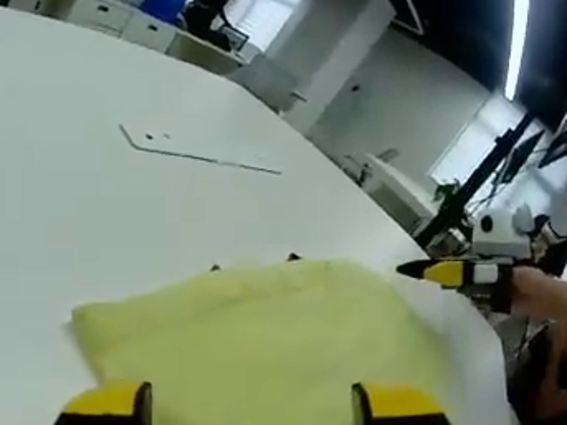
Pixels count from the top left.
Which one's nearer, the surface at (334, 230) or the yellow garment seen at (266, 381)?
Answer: yellow garment seen at (266, 381)
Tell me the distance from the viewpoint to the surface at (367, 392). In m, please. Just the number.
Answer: 0.095
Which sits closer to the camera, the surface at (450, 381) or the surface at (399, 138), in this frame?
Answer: surface at (450, 381)
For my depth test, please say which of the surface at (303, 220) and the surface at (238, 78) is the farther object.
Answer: surface at (238, 78)
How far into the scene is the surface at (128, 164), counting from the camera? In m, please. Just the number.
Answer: 0.319
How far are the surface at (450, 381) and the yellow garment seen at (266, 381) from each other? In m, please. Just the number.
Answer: 0.299
